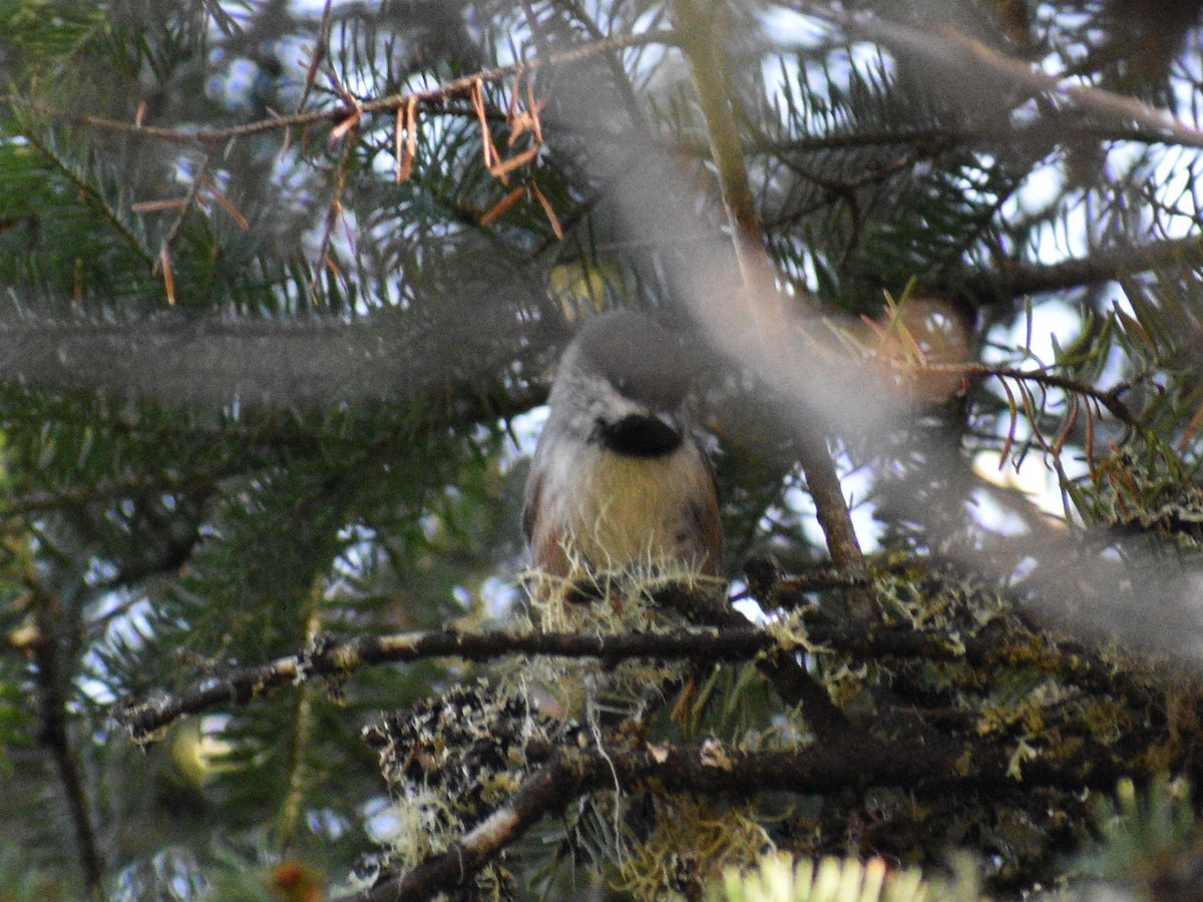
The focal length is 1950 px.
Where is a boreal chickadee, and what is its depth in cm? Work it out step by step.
Location: (621, 457)
Opposite edges: (621, 311), (621, 567)
Span in pixels = 567 − 311 = 256 px
Actual span ≈ 9.1 cm
Depth = focal length × actual span / span in pixels = 1950 × 9.1 / 256 = 69.3 cm
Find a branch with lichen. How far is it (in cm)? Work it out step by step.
Location: (649, 644)
Opposite edges: (114, 710), (1132, 681)
Span in pixels = √((1132 − 114)² + (710 − 681)²) = 1018 px
Actual span ≈ 26.5 cm
Depth = focal length × actual span / span in pixels = 1950 × 26.5 / 1018 = 50.8 cm
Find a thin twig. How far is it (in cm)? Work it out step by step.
Location: (1048, 383)
Opposite edges: (925, 363), (1139, 421)
Span in pixels = √((1139 − 925)² + (421 − 363)²) = 222 px
Actual span ≈ 5.7 cm
Depth = focal length × actual span / span in pixels = 1950 × 5.7 / 222 = 50.1 cm
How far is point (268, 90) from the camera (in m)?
0.77
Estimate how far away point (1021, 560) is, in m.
0.55
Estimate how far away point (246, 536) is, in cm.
66.7
